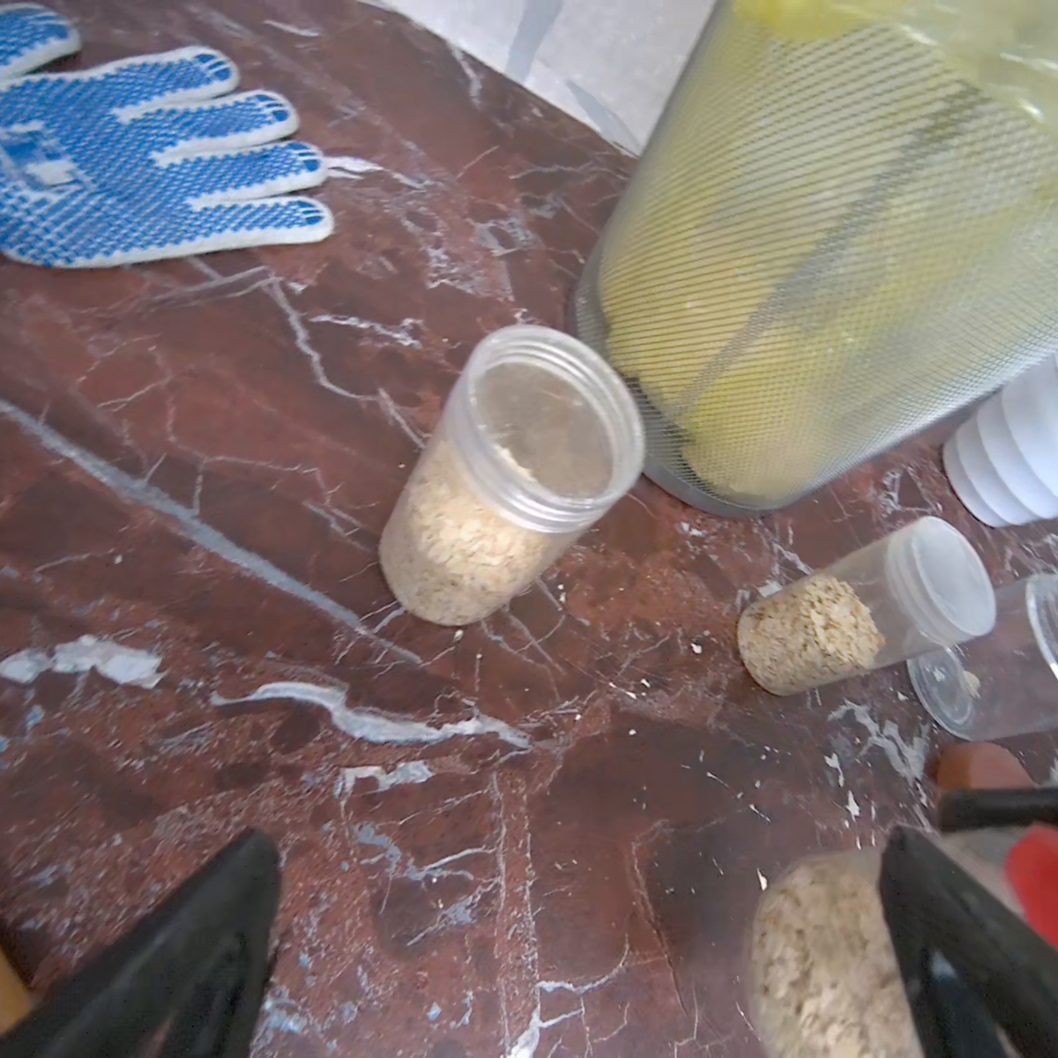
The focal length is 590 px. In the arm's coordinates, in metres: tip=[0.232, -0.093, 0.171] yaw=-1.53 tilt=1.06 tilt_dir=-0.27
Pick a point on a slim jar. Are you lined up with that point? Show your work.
Slim jar: at (510, 472)
Where the gripper would land if lowered straight down: (376, 877)
Offset right in the picture: about -0.002 m
Offset up in the picture: about 0.096 m
Picture right, in the arm's axes = (cos(yaw), sin(yaw)) = (cos(-1.53), sin(-1.53)) = (0.041, -0.999)
Picture up, in the arm's axes = (-sin(yaw), cos(yaw)) = (0.999, 0.041)
Move = offset right * picture right + offset up * picture up = -0.002 * (0.041, -0.999) + 0.096 * (0.999, 0.041) = (0.096, 0.006) m
Goal = tip + move = (0.232, -0.093) + (0.096, 0.006) = (0.328, -0.087) m
Distance to move = sqrt(0.096^2 + 0.006^2) = 0.096 m
Lined up (within 0.02 m)? 0.096 >= 0.02, so no
